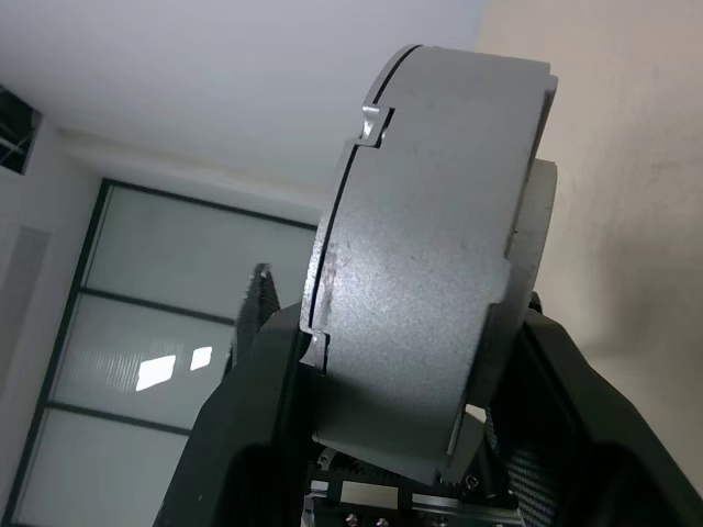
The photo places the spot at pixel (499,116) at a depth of 6.9 cm.
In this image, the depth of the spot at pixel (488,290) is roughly 6.2 cm.
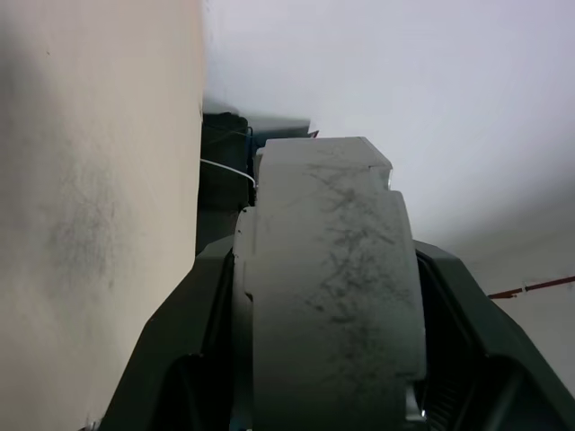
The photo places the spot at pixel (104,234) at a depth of 23.4 cm.
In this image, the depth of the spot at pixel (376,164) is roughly 8.1 cm.
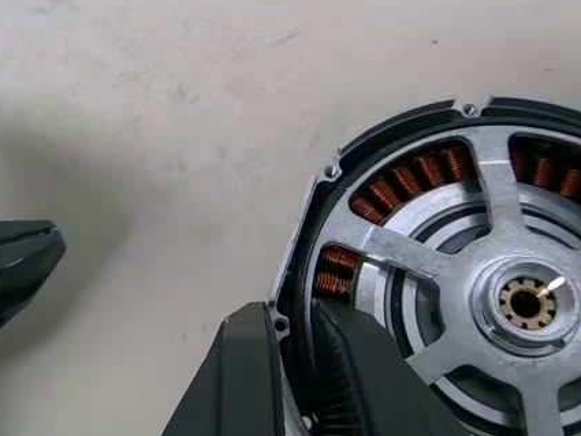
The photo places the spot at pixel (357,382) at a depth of 7.0 cm.
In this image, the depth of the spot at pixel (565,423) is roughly 9.4 cm.
